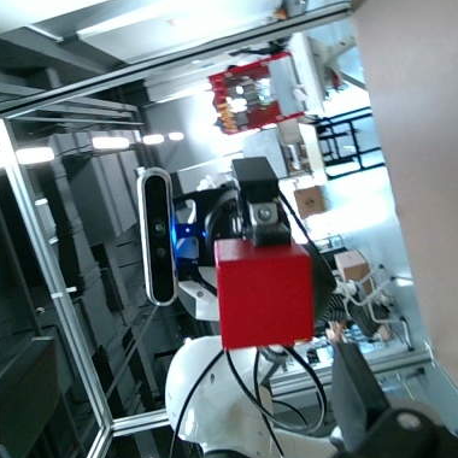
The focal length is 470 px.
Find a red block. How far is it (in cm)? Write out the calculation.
Location: (264, 282)
Edges: (219, 295), (311, 287)
Span in pixels = sqrt((311 - 219)**2 + (295 - 287)**2) = 92 px
Real span ~ 6.0 cm
Distance = focal length * real span / span in pixels = 470 * 6.0 / 92 = 30.7 cm
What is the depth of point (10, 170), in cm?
152.5
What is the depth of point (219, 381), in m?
0.697
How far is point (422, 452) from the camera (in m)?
0.095
